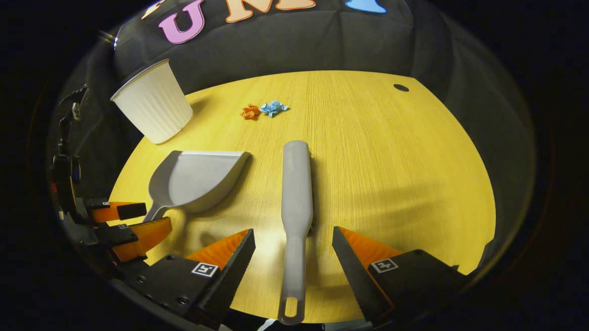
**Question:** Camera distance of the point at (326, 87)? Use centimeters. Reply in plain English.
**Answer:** Along the camera's viewing axis, the point at (326, 87) is 45.1 cm out.

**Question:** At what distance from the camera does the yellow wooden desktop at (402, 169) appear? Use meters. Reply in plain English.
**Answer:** From the lens, the yellow wooden desktop at (402, 169) is about 0.248 m away.

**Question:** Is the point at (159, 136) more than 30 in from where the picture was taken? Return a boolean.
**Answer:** false

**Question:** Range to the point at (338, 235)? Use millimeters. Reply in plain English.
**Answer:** The camera sees the point at (338, 235) at a depth of 138 mm.

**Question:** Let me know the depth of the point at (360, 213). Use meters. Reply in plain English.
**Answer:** Seen from the camera, the point at (360, 213) lies at a depth of 0.218 m.

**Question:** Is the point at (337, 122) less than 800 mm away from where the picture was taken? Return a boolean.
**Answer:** true

